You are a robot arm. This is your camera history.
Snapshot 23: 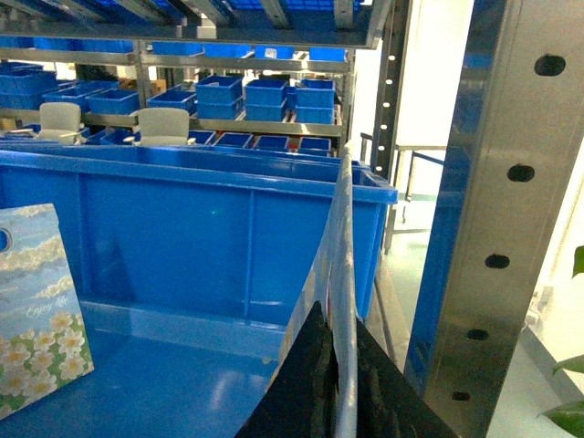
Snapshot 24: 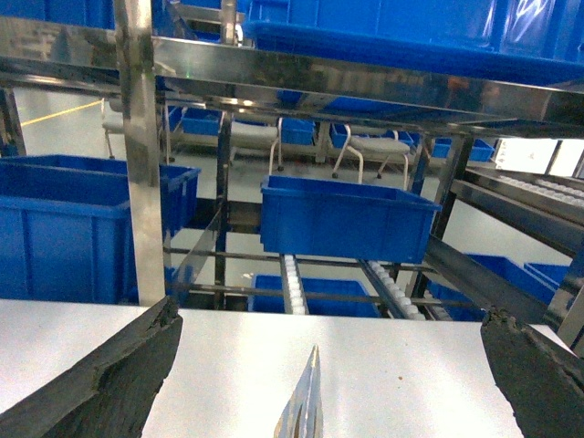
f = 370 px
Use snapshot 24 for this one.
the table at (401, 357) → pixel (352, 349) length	66 mm
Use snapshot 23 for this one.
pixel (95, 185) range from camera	393 mm
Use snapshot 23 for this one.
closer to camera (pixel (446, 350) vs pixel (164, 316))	pixel (446, 350)
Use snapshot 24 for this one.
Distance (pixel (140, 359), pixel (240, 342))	423 mm
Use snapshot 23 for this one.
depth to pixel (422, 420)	62 mm
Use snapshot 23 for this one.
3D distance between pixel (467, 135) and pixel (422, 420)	164 mm
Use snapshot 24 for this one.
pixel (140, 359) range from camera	78 mm
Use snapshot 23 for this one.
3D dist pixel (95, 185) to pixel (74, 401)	213 mm
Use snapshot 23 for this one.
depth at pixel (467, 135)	189 mm
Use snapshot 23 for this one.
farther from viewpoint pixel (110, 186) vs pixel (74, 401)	pixel (110, 186)
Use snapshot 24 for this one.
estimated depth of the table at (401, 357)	489 mm
